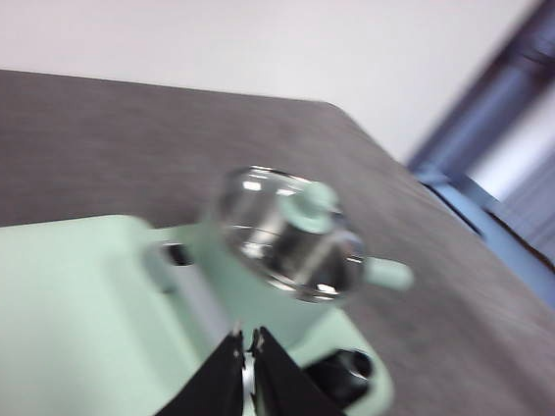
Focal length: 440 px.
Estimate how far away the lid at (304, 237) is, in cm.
39.0
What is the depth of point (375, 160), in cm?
99.4
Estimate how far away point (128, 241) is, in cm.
37.7
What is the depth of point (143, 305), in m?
0.338
